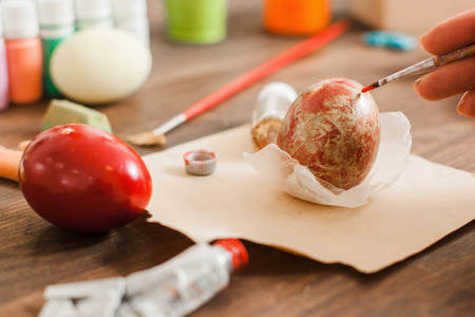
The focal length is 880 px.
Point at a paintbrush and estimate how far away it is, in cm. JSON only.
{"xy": [243, 82], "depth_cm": 57.7}
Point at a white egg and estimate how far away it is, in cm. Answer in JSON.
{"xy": [100, 66], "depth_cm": 51.5}
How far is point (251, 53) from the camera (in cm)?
66.1
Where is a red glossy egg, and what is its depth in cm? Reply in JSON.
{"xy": [83, 179], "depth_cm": 36.6}
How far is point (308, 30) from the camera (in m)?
0.718
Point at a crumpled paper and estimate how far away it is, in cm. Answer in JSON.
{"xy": [328, 192], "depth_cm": 40.4}
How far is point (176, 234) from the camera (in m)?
0.391
